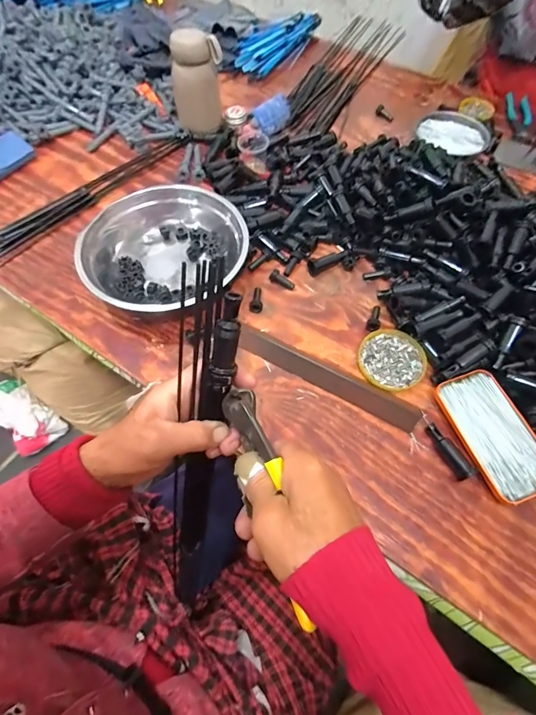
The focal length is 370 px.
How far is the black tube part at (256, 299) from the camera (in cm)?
50.7
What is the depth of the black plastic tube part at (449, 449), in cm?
40.5
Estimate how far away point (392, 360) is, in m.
0.47
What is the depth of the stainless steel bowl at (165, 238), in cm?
51.6
